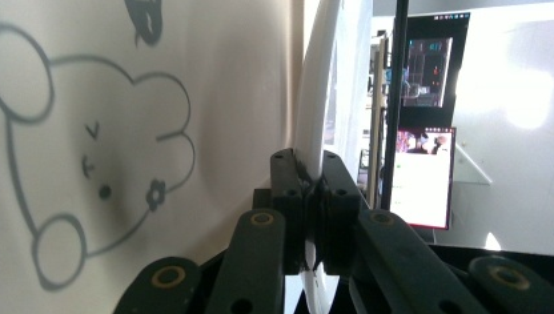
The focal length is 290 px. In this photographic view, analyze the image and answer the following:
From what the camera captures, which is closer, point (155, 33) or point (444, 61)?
point (155, 33)

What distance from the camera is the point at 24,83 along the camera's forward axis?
2.79 inches

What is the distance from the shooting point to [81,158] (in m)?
0.085

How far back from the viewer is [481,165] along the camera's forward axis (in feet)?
7.851

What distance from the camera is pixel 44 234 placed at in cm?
7.7

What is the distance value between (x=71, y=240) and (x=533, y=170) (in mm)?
2957

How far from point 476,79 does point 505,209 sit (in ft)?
3.570

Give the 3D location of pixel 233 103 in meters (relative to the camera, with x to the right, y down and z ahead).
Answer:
(-0.024, -0.030, 0.162)

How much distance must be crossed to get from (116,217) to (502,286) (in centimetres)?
10.6

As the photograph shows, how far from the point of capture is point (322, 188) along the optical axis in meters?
0.091

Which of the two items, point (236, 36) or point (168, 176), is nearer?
point (168, 176)

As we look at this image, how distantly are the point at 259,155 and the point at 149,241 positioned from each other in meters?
0.100

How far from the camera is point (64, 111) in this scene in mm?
80

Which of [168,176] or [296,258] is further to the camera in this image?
[168,176]

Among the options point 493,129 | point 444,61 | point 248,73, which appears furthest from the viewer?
point 493,129

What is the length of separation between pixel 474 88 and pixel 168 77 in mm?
2850

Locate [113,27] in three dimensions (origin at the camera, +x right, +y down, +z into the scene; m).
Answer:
(-0.052, -0.042, 0.092)

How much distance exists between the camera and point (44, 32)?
74mm

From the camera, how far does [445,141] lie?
1.432 metres

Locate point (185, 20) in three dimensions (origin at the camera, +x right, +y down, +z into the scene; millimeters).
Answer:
(-39, -58, 122)

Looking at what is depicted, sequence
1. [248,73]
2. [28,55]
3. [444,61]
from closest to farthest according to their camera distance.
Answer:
[28,55] → [248,73] → [444,61]

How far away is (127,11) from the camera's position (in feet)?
0.314

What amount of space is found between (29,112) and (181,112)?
0.056m
